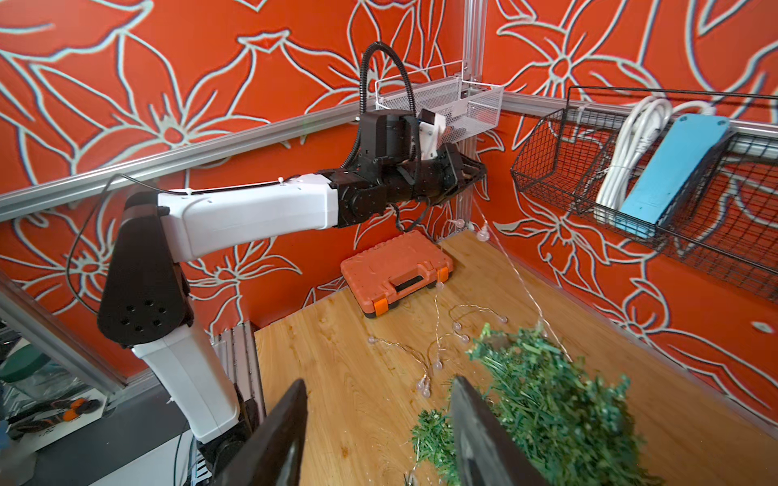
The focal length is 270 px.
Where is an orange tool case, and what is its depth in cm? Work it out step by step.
Position in the image: (406, 264)
Edges: (353, 292), (438, 248)
Span in the image = sqrt((438 - 353)**2 + (292 - 248)**2) = 96 px
True span ~ 26.9 cm
Depth = focal length * true span / span in the image = 270 * 26.9 / 96 = 75.7 cm
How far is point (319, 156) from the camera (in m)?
0.633
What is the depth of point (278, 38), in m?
0.497
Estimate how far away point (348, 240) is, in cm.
77.8
